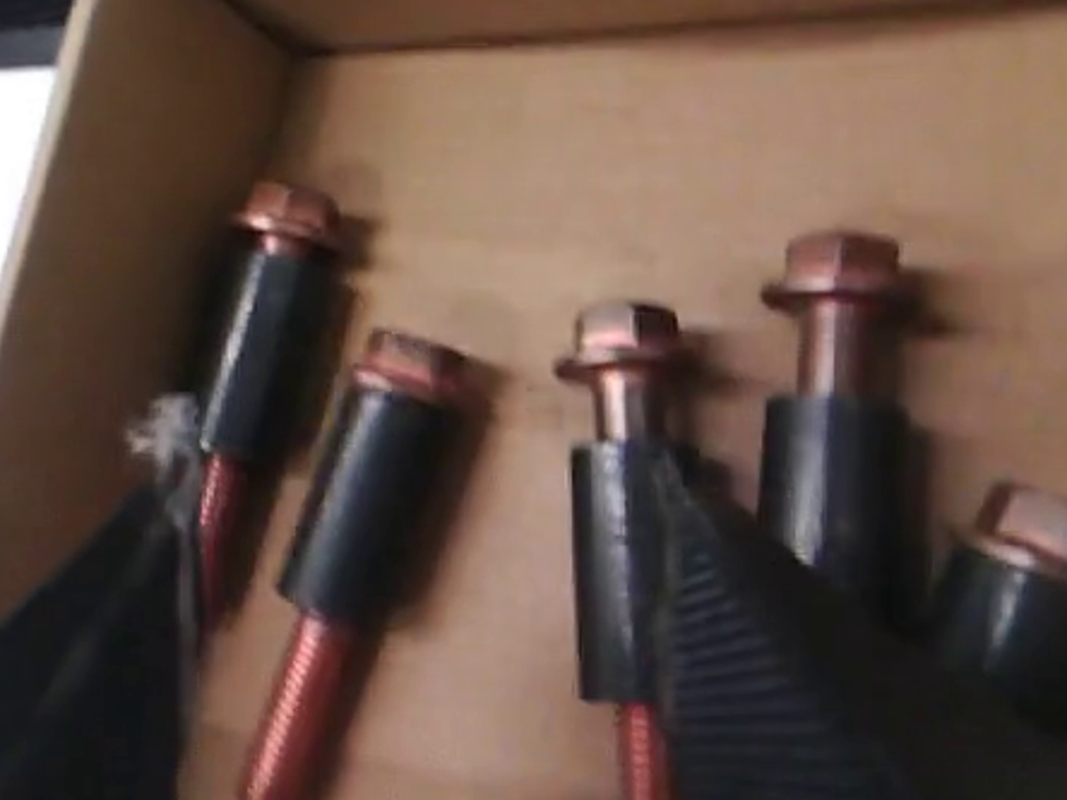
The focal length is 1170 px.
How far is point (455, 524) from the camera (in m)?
0.182
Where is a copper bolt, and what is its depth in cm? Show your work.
Pixel: (847, 289)
Opposite edges: (837, 231), (837, 392)
Apparent size = 392 - 231 = 161 px
Physical size ~ 2.2 cm
Distance from the camera = focal length * physical size / apparent size = 1170 * 2.2 / 161 = 16.0 cm
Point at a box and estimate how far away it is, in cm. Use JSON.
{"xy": [594, 87], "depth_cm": 19.7}
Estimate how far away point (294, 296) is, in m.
0.192
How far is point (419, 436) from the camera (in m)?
0.177
